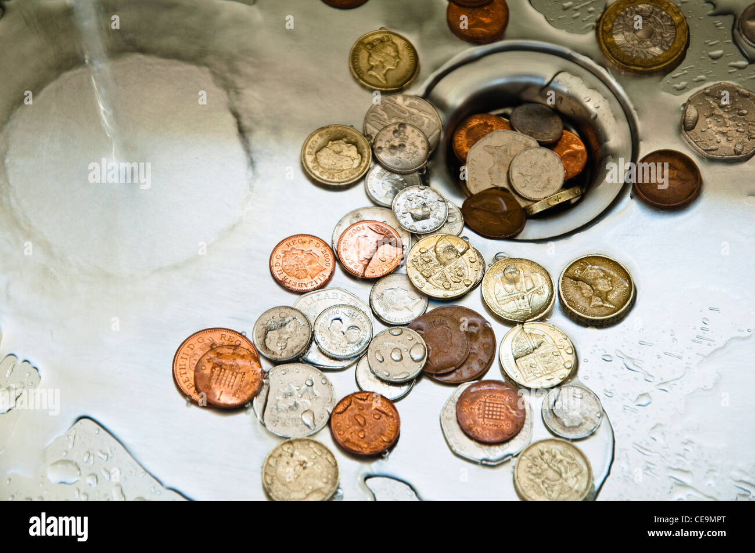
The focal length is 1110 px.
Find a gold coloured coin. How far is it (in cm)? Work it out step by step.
Position in the image: (596, 291)
Opposite edges: (558, 282), (633, 299)
Size in pixels = √((633 - 558)² + (299 - 282)²) = 77 px
Physical size ≈ 2.4 cm
Distance = focal length × physical size / size in pixels = 1110 × 2.4 / 77 = 34.6 cm
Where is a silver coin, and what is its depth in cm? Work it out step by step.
Position in the image: (475, 446)
Opposite edges: (440, 424), (525, 447)
Size in pixels = √((525 - 440)² + (447 - 424)²) = 88 px
Physical size ≈ 2.6 cm
Distance = focal length × physical size / size in pixels = 1110 × 2.6 / 88 = 32.8 cm
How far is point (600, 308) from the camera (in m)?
0.34
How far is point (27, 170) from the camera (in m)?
0.37
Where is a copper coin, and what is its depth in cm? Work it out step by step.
Position in the image: (199, 350)
Opposite edges: (173, 379), (233, 331)
Size in pixels = √((233 - 173)² + (379 - 331)²) = 77 px
Physical size ≈ 2.3 cm
Distance = focal length × physical size / size in pixels = 1110 × 2.3 / 77 = 33.2 cm
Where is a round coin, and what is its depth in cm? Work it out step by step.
Position in the image: (301, 472)
Opposite edges: (262, 472), (337, 470)
Size in pixels = √((337 - 262)² + (472 - 470)²) = 75 px
Physical size ≈ 2.2 cm
Distance = focal length × physical size / size in pixels = 1110 × 2.2 / 75 = 32.6 cm
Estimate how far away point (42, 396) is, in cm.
33.2
